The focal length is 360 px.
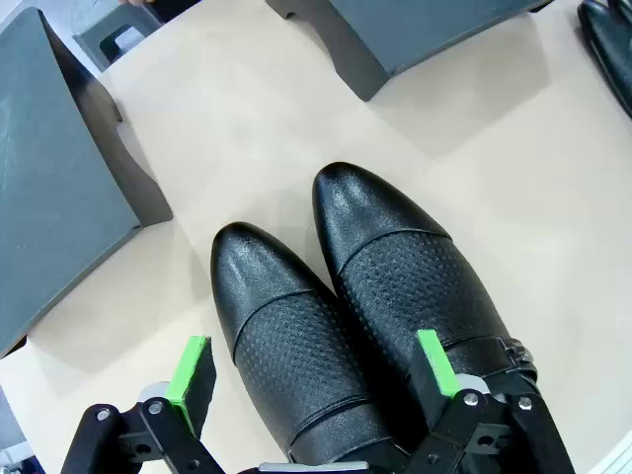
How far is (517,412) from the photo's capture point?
85 mm

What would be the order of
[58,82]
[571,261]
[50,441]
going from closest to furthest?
[58,82]
[571,261]
[50,441]

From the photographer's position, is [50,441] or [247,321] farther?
[50,441]

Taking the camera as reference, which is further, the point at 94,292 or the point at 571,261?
the point at 94,292

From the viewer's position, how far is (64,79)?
0.656 ft

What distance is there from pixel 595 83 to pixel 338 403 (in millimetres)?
370

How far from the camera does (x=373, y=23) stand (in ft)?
0.67

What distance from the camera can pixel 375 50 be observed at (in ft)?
0.68

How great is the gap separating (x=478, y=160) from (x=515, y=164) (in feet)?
0.11

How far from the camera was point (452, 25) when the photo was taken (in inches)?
8.14

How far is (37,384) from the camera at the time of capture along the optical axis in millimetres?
274

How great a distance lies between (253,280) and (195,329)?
0.271ft

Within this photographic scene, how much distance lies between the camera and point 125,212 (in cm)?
21.1

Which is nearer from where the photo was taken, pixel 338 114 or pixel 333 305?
pixel 333 305

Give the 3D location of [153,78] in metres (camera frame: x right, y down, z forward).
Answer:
(-0.156, -0.158, 0.297)

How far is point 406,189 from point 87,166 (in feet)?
0.75

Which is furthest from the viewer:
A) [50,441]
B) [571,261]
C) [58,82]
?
[50,441]

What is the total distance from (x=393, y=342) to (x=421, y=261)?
1.97 inches

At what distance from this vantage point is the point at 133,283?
273 mm

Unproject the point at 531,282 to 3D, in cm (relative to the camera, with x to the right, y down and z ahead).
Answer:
(16.7, 3.1, 24.1)

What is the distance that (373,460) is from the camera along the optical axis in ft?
0.47

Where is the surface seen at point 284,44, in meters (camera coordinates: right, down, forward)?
(-0.027, -0.176, 0.286)

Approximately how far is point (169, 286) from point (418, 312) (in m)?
0.19
